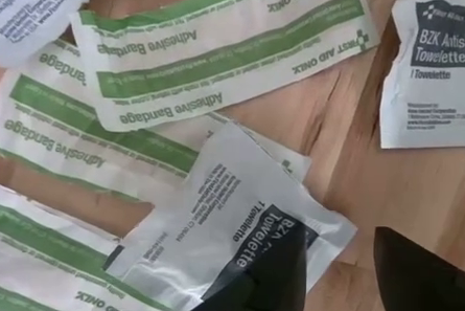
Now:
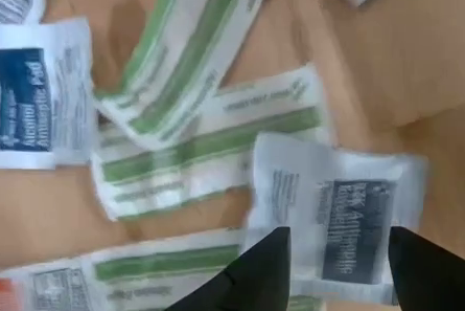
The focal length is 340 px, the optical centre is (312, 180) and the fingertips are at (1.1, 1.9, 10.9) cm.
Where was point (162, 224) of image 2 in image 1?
[43, 185]
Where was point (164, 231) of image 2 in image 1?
[39, 194]
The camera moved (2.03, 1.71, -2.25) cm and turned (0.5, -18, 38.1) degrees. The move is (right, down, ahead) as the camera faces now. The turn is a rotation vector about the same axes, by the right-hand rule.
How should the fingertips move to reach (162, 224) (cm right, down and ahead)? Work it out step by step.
Same point in image 1: (43, 185)
Lens distortion: small
With the camera's turn undone = (43, 185) rotated by (-0.5, 18, -38.1) degrees = (229, 296)
Disparity in y = 296 - 224 = 72 px
Pixels from centre = 296 - 180 = 116 px
Depth = (focal length * move down - pixels from centre * move ahead) / disparity = (340 * 1.71 - 116 * (-2.25)) / 72 = (581.4 - (-261)) / 72 = 842.4 / 72 = 11.7 cm
Right of the camera = (x - centre x) * depth / focal length = (162 - 312) * 11.7 / 340 = -5.2 cm
Down from the camera = (y - centre y) * depth / focal length = (224 - 180) * 11.7 / 340 = 1.5 cm
Offset = (right, down, depth) - fingertips = (-5.2, 1.5, 11.7) - (1.1, 1.9, 10.9) = (-6.3, -0.4, 0.8) cm
Is that point where the fingertips would close? no
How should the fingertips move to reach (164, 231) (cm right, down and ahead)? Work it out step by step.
Same point in image 1: (39, 194)
Lens distortion: small
With the camera's turn undone = (39, 194) rotated by (-0.5, 18, -38.1) degrees = (231, 304)
Disparity in y = 304 - 231 = 73 px
Pixels from centre = 304 - 180 = 124 px
Depth = (focal length * move down - pixels from centre * move ahead) / disparity = (340 * 1.71 - 124 * (-2.25)) / 73 = (581.4 - (-279)) / 73 = 860.4 / 73 = 11.8 cm
Right of the camera = (x - centre x) * depth / focal length = (164 - 312) * 11.8 / 340 = -5.1 cm
Down from the camera = (y - centre y) * depth / focal length = (231 - 180) * 11.8 / 340 = 1.8 cm
Offset = (right, down, depth) - fingertips = (-5.1, 1.8, 11.8) - (1.1, 1.9, 10.9) = (-6.2, -0.1, 0.9) cm
Is that point where the fingertips would close? no
